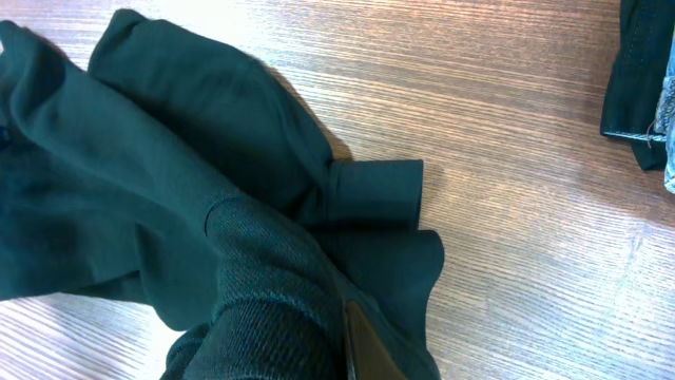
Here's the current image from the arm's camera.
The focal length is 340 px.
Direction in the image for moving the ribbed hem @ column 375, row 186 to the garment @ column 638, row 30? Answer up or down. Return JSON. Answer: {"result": "up"}
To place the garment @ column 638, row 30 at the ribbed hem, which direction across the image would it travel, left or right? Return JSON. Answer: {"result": "left"}
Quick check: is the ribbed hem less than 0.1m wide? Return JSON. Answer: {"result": true}
